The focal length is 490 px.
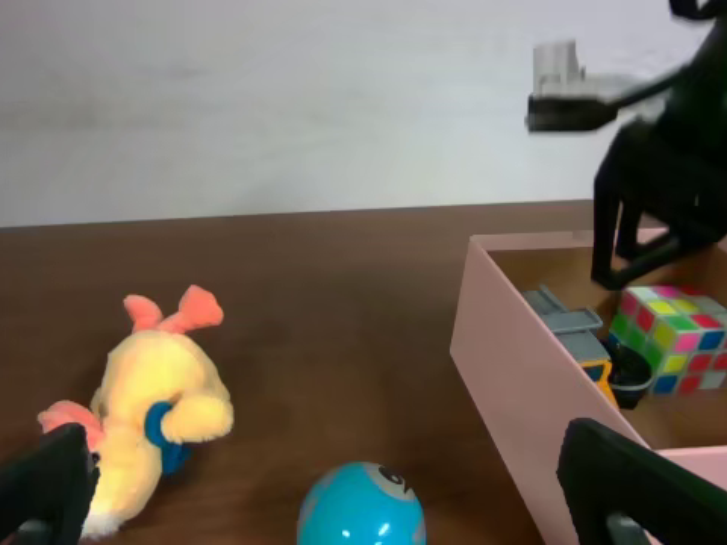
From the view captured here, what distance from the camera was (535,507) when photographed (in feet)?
0.886

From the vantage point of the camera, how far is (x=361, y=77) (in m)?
0.566

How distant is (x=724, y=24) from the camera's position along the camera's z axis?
0.778ft

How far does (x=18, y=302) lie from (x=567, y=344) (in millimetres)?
450

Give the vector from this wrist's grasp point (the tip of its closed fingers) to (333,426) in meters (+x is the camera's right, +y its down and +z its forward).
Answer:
(-0.013, 0.067, 0.228)

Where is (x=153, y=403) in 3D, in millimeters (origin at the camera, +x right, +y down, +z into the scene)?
(-115, 72, 262)

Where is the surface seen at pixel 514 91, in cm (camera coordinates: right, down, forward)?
(18.3, -22.1, 61.1)

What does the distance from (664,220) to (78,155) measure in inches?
22.17

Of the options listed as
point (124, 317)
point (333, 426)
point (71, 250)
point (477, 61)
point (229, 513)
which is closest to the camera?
point (229, 513)

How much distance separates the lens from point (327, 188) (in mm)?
618

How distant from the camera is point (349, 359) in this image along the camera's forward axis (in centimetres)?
38.1

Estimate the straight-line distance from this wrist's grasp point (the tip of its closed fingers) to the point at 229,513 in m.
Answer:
0.205

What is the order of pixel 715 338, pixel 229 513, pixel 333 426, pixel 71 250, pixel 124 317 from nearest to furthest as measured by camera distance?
pixel 229 513 < pixel 333 426 < pixel 715 338 < pixel 124 317 < pixel 71 250

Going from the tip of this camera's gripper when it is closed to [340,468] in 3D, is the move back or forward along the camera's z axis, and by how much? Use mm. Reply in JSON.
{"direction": "forward", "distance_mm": 141}

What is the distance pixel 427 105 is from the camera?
59.6 centimetres

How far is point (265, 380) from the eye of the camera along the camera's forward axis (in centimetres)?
35.6

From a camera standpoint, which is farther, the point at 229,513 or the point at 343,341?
the point at 343,341

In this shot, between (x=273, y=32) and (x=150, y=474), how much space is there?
45.7cm

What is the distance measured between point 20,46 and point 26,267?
22.7 centimetres

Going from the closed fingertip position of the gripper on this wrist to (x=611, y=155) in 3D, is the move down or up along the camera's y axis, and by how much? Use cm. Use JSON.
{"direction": "up", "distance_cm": 9.7}

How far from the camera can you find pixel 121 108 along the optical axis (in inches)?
20.68

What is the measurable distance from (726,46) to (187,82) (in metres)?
0.476

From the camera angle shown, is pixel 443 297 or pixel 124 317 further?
pixel 443 297

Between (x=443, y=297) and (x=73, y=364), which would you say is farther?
(x=443, y=297)

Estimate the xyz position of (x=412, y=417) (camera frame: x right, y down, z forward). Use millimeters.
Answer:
(33, 97, 333)

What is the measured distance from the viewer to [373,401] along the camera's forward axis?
0.343 meters

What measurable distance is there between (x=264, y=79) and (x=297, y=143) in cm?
8.0
